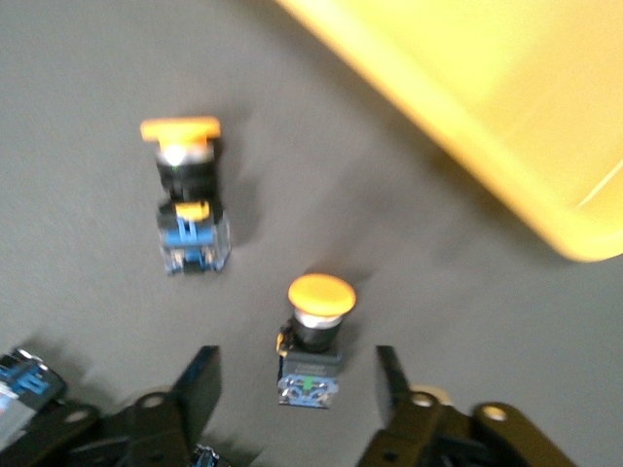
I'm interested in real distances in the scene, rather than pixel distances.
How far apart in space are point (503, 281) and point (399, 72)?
0.157 m

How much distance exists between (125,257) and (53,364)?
0.308ft

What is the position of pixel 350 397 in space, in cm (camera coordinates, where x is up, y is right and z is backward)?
(-11.7, 2.6, -27.0)

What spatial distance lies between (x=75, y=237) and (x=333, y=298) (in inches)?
6.23

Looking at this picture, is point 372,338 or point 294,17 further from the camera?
point 372,338

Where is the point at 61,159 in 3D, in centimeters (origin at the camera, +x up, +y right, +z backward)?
(4.3, -14.3, -21.1)

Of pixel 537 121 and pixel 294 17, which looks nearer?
pixel 294 17

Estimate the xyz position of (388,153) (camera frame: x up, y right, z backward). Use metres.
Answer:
(0.048, 0.044, -0.222)

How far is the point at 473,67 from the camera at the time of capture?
0.688ft

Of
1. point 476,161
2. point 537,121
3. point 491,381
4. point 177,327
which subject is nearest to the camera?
point 476,161

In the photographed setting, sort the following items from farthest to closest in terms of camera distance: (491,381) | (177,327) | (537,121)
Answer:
(491,381), (177,327), (537,121)

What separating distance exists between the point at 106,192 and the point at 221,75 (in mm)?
95

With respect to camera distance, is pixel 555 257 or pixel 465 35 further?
pixel 555 257

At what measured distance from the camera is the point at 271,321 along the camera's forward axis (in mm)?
248

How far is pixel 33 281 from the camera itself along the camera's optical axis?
0.230m

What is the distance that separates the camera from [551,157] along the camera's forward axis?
8.95 inches

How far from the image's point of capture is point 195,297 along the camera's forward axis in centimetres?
24.0

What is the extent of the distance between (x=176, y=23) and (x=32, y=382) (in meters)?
0.230

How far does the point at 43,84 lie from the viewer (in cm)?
19.9

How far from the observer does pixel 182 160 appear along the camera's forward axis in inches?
7.31

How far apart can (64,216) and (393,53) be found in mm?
204

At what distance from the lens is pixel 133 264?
0.758ft

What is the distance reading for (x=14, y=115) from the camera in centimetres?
20.3
